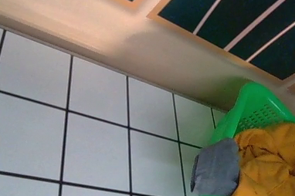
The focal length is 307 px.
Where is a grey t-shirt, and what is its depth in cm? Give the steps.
Position in the image: (215, 167)
Endpoints: (193, 168), (239, 168)
Size in the image = 239 - 193 = 46 px
True size ≈ 5.7 cm
Depth = focal length * true size / size in the image = 307 * 5.7 / 46 = 38.0 cm
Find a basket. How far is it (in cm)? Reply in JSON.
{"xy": [255, 105], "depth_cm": 56.8}
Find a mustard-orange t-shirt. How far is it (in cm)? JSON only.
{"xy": [277, 172], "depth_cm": 49.0}
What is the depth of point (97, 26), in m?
0.444
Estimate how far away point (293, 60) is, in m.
0.536
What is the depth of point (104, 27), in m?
0.447
